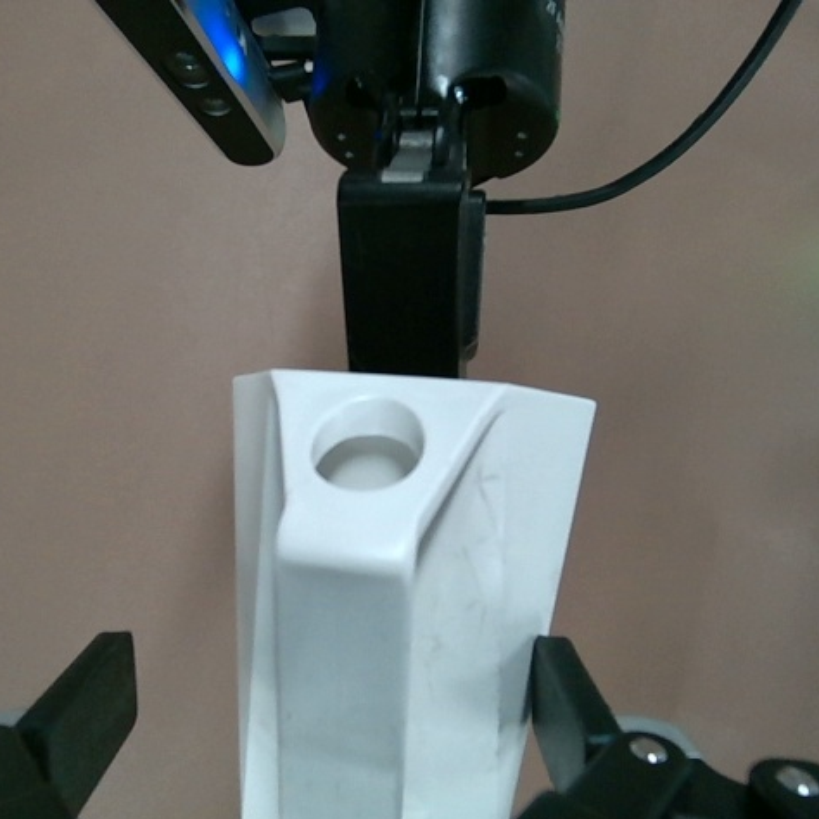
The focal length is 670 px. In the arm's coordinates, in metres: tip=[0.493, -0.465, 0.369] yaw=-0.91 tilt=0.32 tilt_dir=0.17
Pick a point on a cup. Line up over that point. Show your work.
Cup: at (403, 605)
Going straight down, the gripper lands at: (331, 675)
Gap right in the picture ≈ 0.009 m
Gap up in the picture ≈ 0.020 m
Picture right, in the arm's axes = (cos(yaw), sin(yaw)) = (cos(-0.91), sin(-0.91)) = (0.614, -0.790)
Picture up, in the arm's axes = (-sin(yaw), cos(yaw)) = (0.790, 0.614)
Move = gap right · picture right + gap up · picture up = 0.009 · (0.614, -0.790) + 0.020 · (0.790, 0.614) = (0.021, 0.005) m
New position = tip + move = (0.493, -0.465) + (0.021, 0.005) = (0.514, -0.460) m
Length of the move = √(0.021² + 0.005²) = 0.022 m
Lined up to begin with (within 0.02 m)? 0.022 ≥ 0.02, so no
